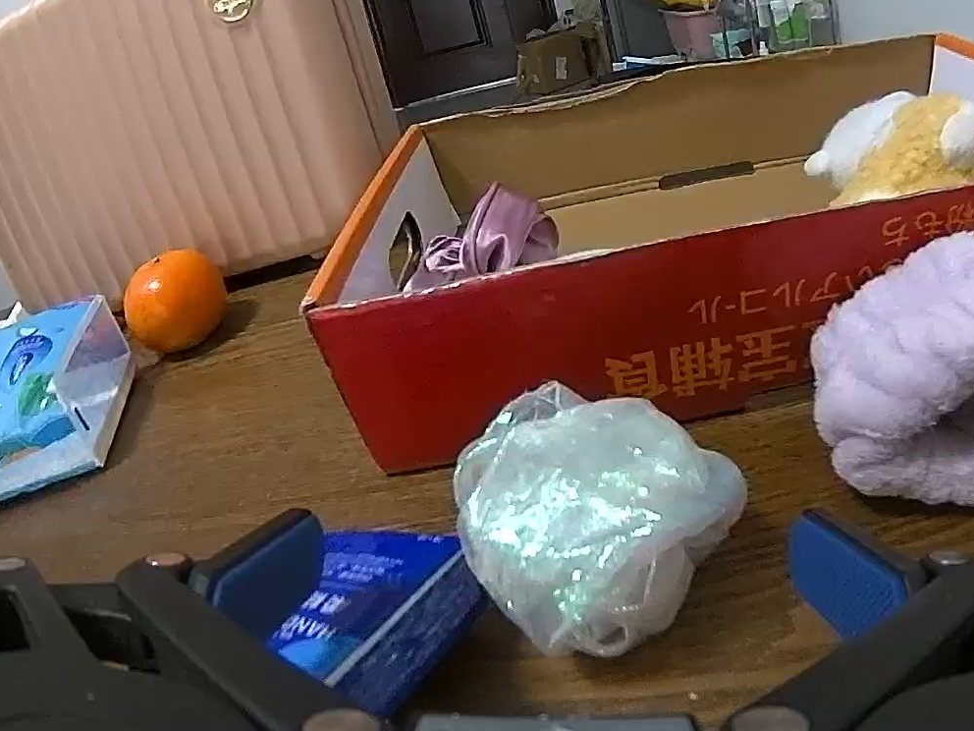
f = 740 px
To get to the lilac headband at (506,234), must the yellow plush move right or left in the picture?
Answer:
Left.
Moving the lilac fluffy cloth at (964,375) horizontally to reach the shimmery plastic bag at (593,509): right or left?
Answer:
Left.
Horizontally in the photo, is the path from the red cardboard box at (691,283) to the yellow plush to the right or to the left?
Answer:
Right.
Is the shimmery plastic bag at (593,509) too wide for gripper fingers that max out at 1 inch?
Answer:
Yes.
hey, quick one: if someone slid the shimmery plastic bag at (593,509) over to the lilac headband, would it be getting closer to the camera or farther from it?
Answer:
Farther.
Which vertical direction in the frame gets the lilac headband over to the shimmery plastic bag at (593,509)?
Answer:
Down.
